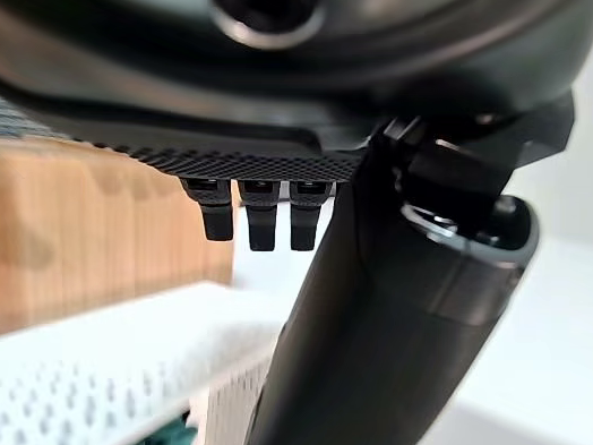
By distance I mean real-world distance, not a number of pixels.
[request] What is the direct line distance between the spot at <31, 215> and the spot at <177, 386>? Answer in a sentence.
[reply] I'd say 5.9 in.
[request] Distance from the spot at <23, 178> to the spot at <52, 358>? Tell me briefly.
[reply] Somewhere around 4.4 in.
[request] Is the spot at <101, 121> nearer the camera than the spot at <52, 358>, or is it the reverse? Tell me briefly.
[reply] The spot at <101, 121>, by the look of it.
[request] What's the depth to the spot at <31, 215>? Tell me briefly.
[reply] Roughly 8.8 in.
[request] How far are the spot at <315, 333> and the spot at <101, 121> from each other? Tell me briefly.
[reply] Somewhere around 2.0 in.
